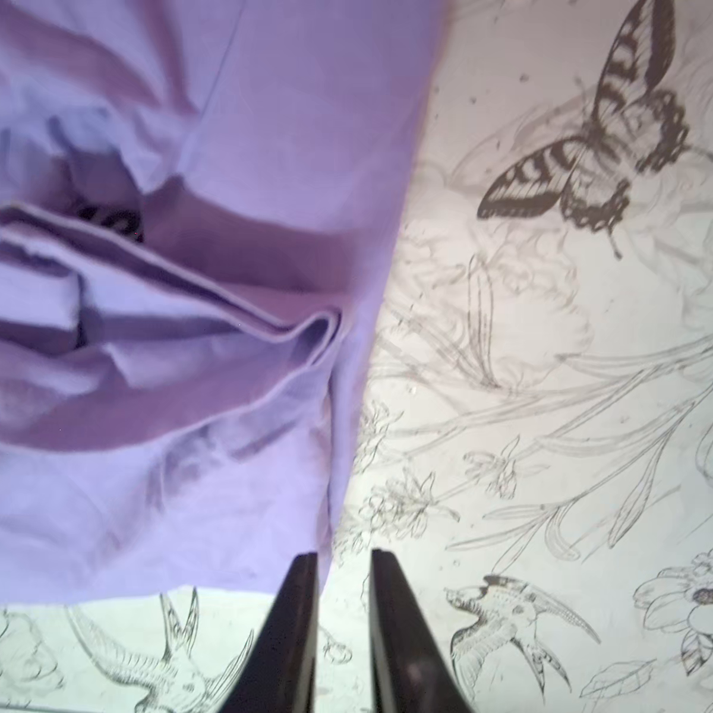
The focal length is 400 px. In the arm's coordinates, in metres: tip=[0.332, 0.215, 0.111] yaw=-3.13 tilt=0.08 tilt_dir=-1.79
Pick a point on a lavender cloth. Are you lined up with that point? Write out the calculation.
Lavender cloth: at (69, 407)
Going straight down, the gripper lands at: (342, 375)
Gap right in the picture ≈ -0.095 m
Gap up in the picture ≈ 0.012 m (as if seen from straight overhead; perspective puts the point's pixel below the landing spot)
Picture right, in the arm's axes = (cos(yaw), sin(yaw)) = (cos(-3.13), sin(-3.13)) = (-1.000, -0.012)
Picture up, in the arm's axes = (-sin(yaw), cos(yaw)) = (0.012, -1.000)
Move = gap right × picture right + gap up × picture up = -0.095 × (-1.000, -0.012) + 0.012 × (0.012, -1.000) = (0.095, -0.011) m
Goal = tip + move = (0.332, 0.215) + (0.095, -0.011) = (0.427, 0.204) m
Distance to move = √(0.095² + (-0.011)²) = 0.096 m
Lined up (within 0.02 m)? 0.096 ≥ 0.02, so no
